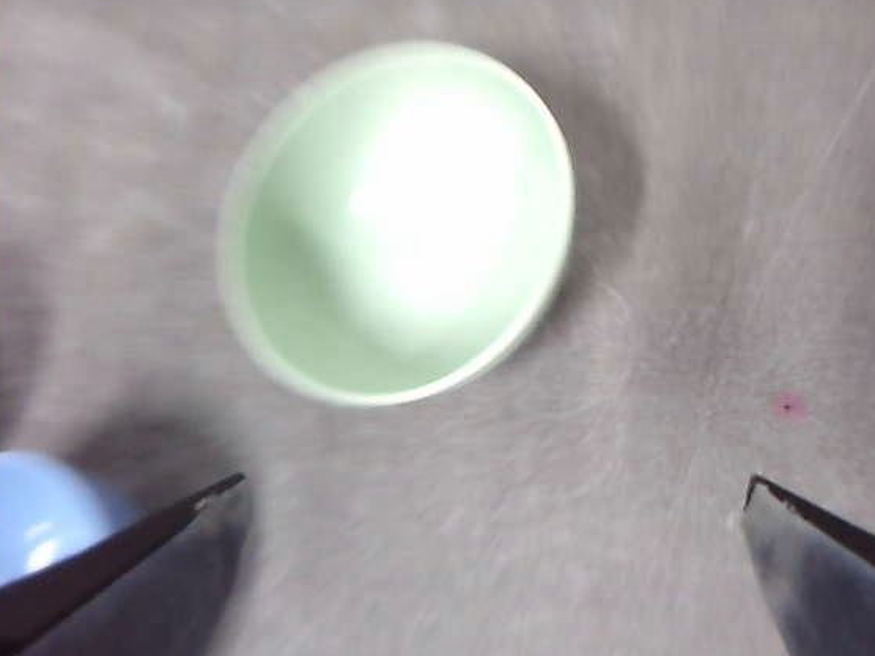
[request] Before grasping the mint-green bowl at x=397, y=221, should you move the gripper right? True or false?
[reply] False
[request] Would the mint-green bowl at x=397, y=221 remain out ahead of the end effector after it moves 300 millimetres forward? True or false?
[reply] False
